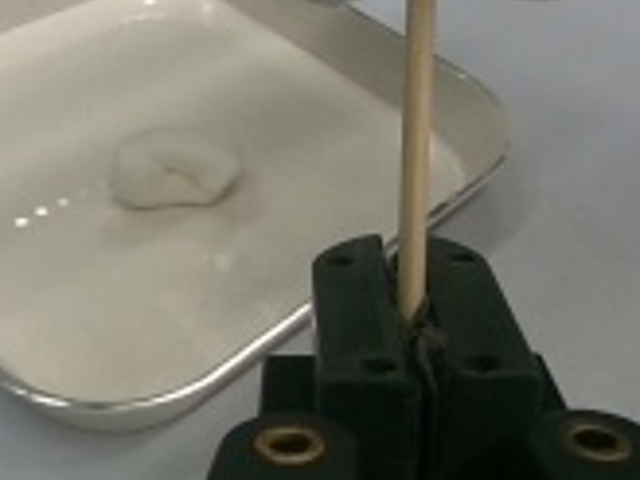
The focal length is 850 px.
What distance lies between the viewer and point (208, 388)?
0.166 metres

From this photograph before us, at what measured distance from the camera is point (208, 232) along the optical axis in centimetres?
20.8

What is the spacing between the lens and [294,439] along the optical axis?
73mm

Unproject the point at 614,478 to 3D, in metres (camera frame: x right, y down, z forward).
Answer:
(0.024, 0.019, 0.067)

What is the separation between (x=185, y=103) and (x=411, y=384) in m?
0.181

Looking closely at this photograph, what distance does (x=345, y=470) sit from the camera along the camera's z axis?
0.223ft

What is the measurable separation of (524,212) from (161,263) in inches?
3.87

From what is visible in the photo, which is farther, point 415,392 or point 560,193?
point 560,193

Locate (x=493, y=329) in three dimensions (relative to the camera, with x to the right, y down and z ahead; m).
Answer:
(0.017, 0.009, 0.083)

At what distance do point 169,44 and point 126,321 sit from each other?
0.356ft

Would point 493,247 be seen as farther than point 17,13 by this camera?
No

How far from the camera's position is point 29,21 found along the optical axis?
0.259 metres

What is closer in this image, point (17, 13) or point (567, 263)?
point (567, 263)

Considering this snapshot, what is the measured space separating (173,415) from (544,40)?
195 millimetres

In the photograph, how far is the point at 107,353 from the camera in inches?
7.09

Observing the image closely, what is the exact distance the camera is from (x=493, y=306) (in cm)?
8.7

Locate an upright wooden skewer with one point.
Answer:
(419,107)

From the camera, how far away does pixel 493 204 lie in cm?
23.1
